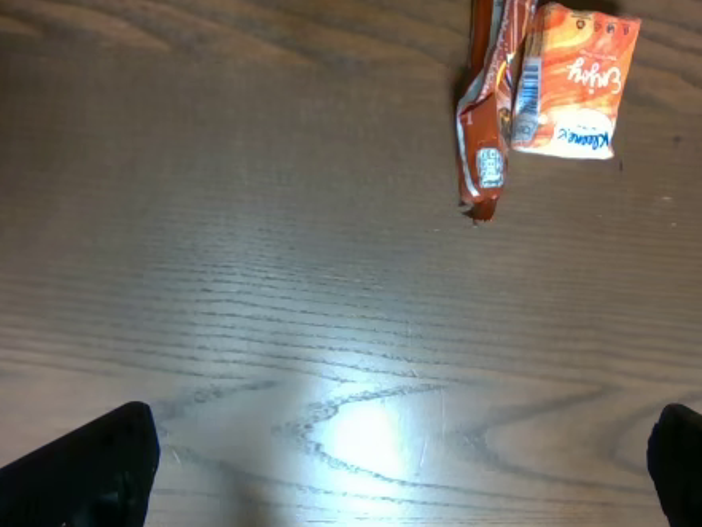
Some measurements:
Q1. 30 cm forward along the gripper axis — would that still leave it short of the long orange-brown snack wrapper at (505, 8)?
A) Yes
B) No
A1. B

Q2. 39 cm forward along the gripper axis — would that still leave it short of the packet at (580, 46)?
A) Yes
B) No
A2. B

Q3. For alignment with the long orange-brown snack wrapper at (505, 8), is a rightward move of the end effector required?
A) Yes
B) No
A3. A

Q4. Determine the lateral and vertical displacement of the end effector required to align it with the packet at (580, 46) in the gripper's frame.
A) 8.9 cm to the right; 5.0 cm up
B) 8.9 cm to the left; 5.0 cm up
C) 8.9 cm to the right; 5.0 cm down
D) 8.9 cm to the left; 5.0 cm down
A4. A

